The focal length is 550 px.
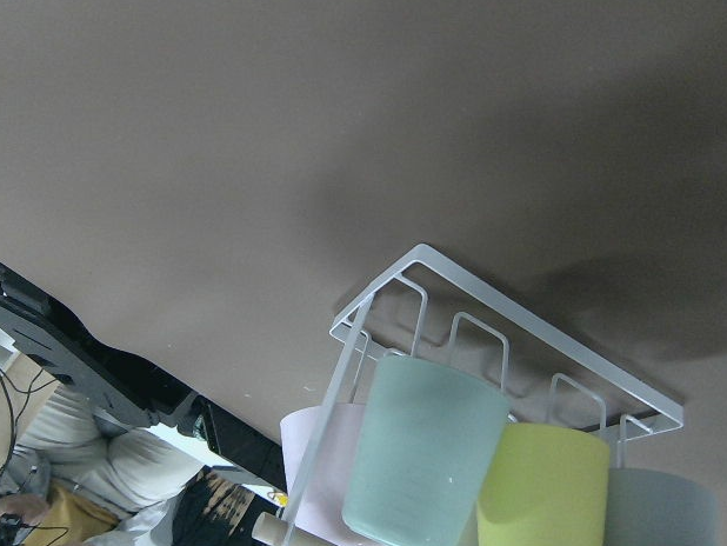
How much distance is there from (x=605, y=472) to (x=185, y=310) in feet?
1.206

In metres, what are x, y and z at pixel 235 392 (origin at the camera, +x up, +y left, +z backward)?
(-0.136, 0.145, -0.620)

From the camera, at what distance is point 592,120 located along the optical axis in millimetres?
241

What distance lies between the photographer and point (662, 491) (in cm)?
29.6

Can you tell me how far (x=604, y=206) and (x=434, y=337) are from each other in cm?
17.0

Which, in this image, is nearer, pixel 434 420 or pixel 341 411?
pixel 434 420

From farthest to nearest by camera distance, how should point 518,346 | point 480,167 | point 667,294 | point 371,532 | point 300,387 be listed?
point 300,387
point 518,346
point 667,294
point 480,167
point 371,532

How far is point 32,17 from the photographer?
11.62 inches

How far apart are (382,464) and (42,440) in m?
1.445

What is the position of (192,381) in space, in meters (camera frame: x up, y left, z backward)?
(-0.127, 0.199, -0.637)

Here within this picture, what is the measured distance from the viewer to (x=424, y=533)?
24.4 centimetres

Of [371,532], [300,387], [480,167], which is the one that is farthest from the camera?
[300,387]

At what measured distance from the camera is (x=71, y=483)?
141.4 centimetres

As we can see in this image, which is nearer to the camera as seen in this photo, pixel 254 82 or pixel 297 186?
pixel 254 82

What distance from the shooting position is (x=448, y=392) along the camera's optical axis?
259 mm

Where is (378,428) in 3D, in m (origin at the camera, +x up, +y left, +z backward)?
(-0.077, -0.007, -0.268)

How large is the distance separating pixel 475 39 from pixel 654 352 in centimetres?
23.1

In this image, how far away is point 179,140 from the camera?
0.333m

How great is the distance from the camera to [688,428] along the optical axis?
39.6cm

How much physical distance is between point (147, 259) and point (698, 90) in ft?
1.296

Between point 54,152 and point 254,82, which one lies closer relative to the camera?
point 254,82

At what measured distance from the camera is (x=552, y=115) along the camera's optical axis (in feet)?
0.805
